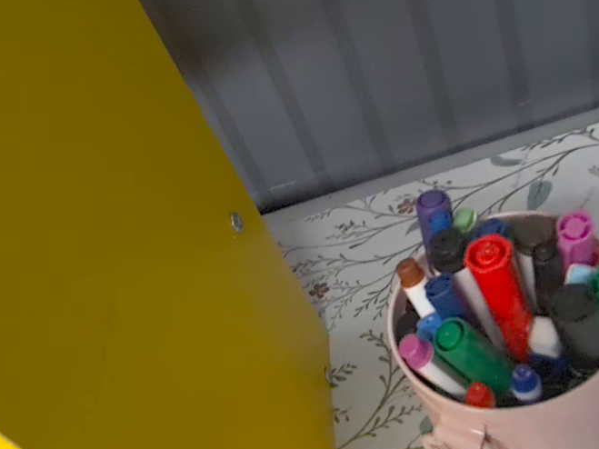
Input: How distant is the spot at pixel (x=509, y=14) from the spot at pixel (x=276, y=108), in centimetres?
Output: approximately 19 cm
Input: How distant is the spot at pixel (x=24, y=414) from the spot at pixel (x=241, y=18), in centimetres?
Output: approximately 38 cm
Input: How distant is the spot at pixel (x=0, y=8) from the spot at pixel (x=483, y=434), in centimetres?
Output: approximately 21 cm
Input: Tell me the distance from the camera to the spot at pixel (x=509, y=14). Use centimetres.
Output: approximately 46 cm
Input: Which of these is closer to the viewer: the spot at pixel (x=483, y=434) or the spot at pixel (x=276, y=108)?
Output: the spot at pixel (x=483, y=434)
